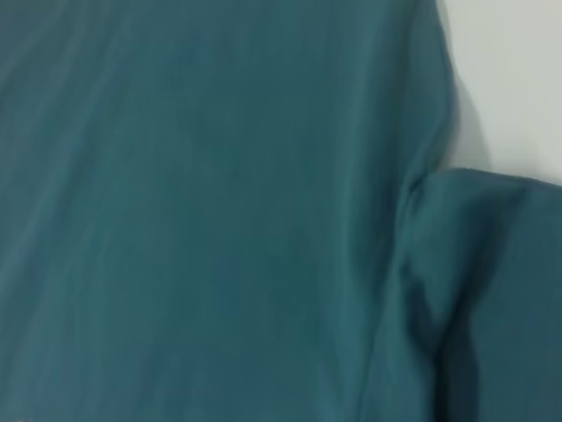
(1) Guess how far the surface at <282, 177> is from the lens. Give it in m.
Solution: Around 0.276 meters.
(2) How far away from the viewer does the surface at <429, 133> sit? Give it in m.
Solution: Around 0.250 meters.
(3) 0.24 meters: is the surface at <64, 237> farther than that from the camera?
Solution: Yes.
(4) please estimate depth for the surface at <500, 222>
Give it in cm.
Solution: Around 22.2 centimeters.
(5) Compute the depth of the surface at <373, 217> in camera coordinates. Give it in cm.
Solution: Around 24.5 centimeters.
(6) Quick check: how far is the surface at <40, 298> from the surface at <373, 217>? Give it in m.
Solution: Around 0.147 meters.
